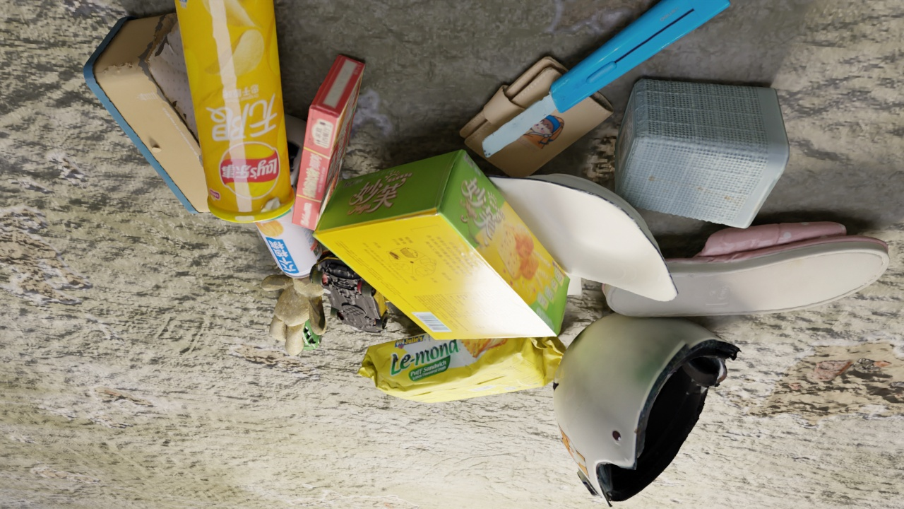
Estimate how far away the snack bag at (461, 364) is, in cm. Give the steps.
Edge pixels: (360, 366), (555, 372)
True size ~ 25.4 cm
Size in pixels = sqrt((555 - 360)**2 + (372 - 366)**2) = 195 px
Focal length ~ 650 px
Depth = focal length * true size / size in pixels = 650 * 25.4 / 195 = 84.7 cm
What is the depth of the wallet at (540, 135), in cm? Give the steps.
Edge pixels: (495, 166), (598, 91)
True size ~ 11.2 cm
Size in pixels = sqrt((598 - 495)**2 + (166 - 91)**2) = 127 px
Depth = focal length * true size / size in pixels = 650 * 11.2 / 127 = 57.3 cm
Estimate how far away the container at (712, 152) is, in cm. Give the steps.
Edge pixels: (615, 152), (789, 152)
True size ~ 14.3 cm
Size in pixels = 789 - 615 = 174 px
Depth = focal length * true size / size in pixels = 650 * 14.3 / 174 = 53.4 cm
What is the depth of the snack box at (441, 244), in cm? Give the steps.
Edge pixels: (366, 174), (554, 335)
True size ~ 23.8 cm
Size in pixels = sqrt((554 - 366)**2 + (335 - 174)**2) = 248 px
Depth = focal length * true size / size in pixels = 650 * 23.8 / 248 = 62.4 cm
